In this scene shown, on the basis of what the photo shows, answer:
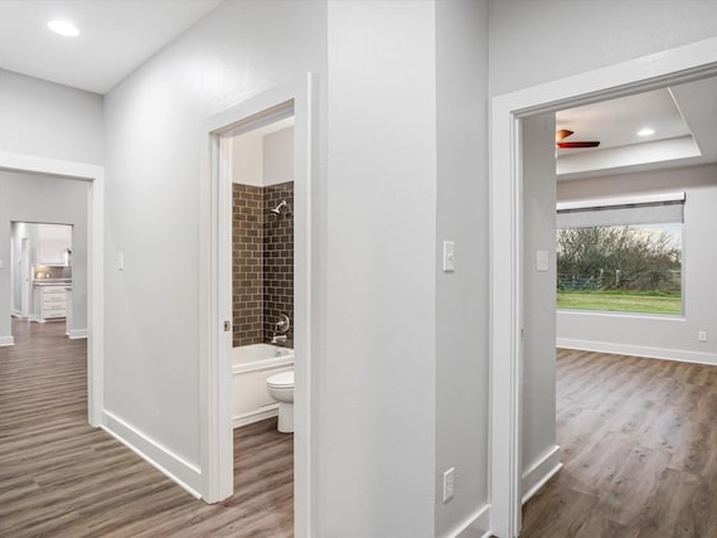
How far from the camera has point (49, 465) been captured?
9.50ft

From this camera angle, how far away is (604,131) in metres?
5.35

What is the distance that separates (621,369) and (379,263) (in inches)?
205

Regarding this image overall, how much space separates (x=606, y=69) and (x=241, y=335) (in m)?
3.73

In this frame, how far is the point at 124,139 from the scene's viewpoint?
3309 millimetres

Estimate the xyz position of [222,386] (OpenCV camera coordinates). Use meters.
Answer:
(-0.76, 0.66, 2.49)

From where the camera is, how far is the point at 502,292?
214 centimetres

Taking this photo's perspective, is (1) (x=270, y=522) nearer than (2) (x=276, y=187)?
Yes

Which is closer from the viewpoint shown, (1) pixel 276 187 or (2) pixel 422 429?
(2) pixel 422 429

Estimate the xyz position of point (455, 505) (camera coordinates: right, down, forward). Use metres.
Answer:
(0.42, 1.03, 1.96)

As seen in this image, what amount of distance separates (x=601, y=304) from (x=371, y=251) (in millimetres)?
6585

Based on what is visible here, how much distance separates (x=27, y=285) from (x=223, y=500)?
36.4ft

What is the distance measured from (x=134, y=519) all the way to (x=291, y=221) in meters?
2.80

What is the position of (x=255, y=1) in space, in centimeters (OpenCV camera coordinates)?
(-52, -133, 222)

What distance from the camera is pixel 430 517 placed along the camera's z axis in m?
1.84

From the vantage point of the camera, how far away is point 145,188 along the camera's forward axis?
10.1 ft

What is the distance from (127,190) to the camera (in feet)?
10.7

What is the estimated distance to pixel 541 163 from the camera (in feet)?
8.95

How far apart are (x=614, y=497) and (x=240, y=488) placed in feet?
7.01

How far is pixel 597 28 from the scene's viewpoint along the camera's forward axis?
6.04 feet

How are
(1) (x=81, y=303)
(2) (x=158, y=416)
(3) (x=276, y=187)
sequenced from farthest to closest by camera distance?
(1) (x=81, y=303), (3) (x=276, y=187), (2) (x=158, y=416)

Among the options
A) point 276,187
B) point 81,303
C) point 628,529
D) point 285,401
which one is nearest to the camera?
point 628,529

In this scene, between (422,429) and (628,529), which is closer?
(422,429)
